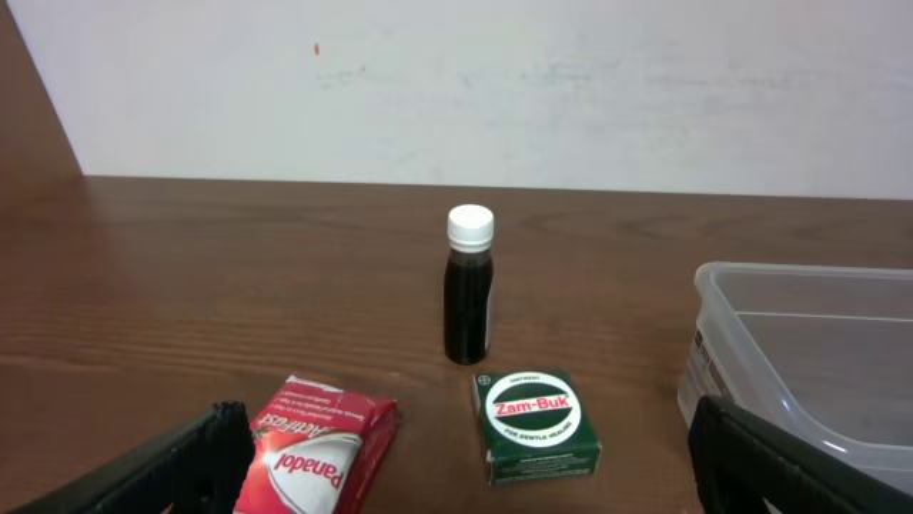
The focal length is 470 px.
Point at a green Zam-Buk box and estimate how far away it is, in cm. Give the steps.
Position in the image: (539, 437)
Edge pixels: (531, 371), (543, 478)
Apparent span = √((543 - 531)² + (478 - 371)²) = 108 px
True span ≈ 6.3 cm
Depth = focal length · true span / apparent span = 470 · 6.3 / 108 = 27.4 cm
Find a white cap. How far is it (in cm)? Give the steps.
Position in the image: (471, 220)
Edge pixels: (470, 204), (470, 252)
Apparent span = 252 - 204 = 48 px
True span ≈ 3.1 cm
Depth = focal length · true span / apparent span = 470 · 3.1 / 48 = 30.4 cm
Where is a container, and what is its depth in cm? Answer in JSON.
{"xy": [803, 344], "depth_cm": 29.8}
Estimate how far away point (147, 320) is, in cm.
38.4
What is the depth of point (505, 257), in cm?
47.2
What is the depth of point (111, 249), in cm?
48.0
